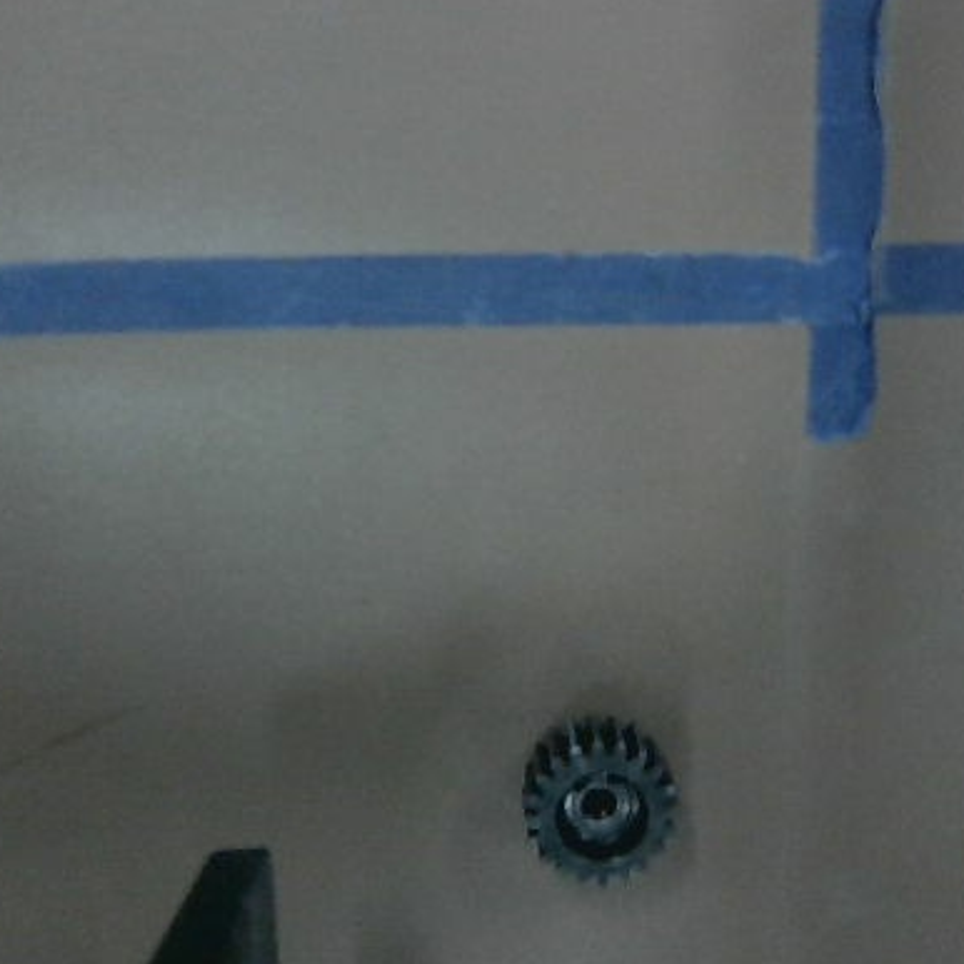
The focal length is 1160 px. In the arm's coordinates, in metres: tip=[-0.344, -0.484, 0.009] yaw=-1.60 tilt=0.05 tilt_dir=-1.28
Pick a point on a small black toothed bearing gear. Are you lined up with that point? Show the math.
Small black toothed bearing gear: at (598, 787)
Where the gripper would land: (613, 849)
Error right in the picture ≈ -0.001 m
Error up in the picture ≈ 0.009 m
Picture right, in the arm's axes = (cos(yaw), sin(yaw)) = (cos(-1.60), sin(-1.60)) = (-0.029, -1.000)
Picture up, in the arm's axes = (-sin(yaw), cos(yaw)) = (1.000, -0.029)
Move = error right × picture right + error up × picture up = -0.001 × (-0.029, -1.000) + 0.009 × (1.000, -0.029) = (0.009, 0.001) m
Goal = tip + move = (-0.344, -0.484) + (0.009, 0.001) = (-0.335, -0.483) m
Length of the move = √(0.009² + 0.001²) = 0.009 m
Lined up (within 0.02 m)? 0.009 < 0.02, so yes
